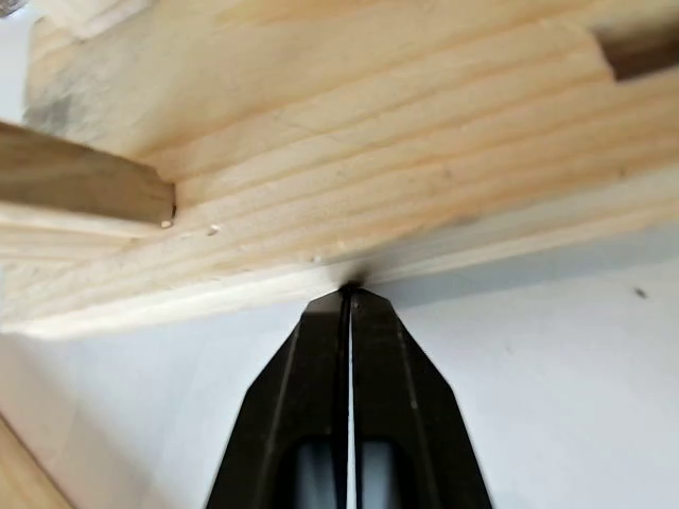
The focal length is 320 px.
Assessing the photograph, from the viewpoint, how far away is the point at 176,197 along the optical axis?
0.301 feet

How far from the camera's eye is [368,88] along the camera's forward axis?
0.08 metres

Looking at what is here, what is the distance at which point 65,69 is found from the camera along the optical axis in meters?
0.13

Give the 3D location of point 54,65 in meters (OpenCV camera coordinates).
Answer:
(-0.121, -0.088, 0.131)

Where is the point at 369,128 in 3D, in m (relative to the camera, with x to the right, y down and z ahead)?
(0.005, -0.034, 0.074)

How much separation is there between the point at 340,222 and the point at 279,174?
23 mm

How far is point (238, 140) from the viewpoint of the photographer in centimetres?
8.7

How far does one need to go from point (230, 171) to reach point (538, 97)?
7.3 centimetres

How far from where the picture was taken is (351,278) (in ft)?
0.29

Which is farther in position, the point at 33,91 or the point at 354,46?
the point at 33,91

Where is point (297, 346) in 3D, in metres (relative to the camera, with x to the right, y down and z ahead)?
(-0.010, 0.014, 0.066)

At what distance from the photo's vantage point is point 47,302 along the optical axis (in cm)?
11.0

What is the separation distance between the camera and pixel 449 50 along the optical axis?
6.9cm

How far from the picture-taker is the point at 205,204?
8.8cm

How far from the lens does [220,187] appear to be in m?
0.09

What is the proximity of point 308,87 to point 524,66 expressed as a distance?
5.0cm

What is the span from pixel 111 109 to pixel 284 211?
0.280 ft

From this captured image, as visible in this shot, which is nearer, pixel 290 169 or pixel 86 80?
pixel 290 169

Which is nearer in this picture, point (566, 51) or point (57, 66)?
point (566, 51)
